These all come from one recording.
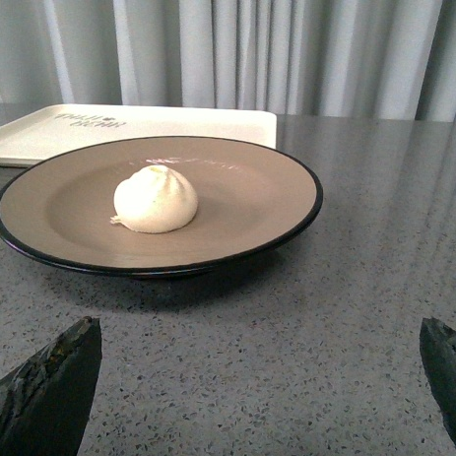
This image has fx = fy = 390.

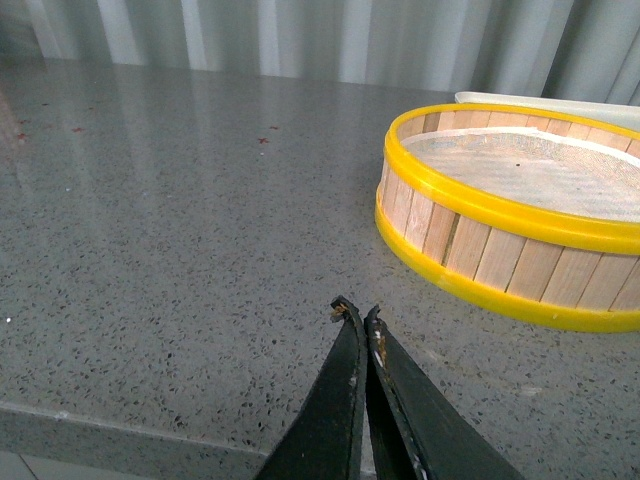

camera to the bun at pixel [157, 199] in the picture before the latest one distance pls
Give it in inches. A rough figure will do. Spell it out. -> Ten inches
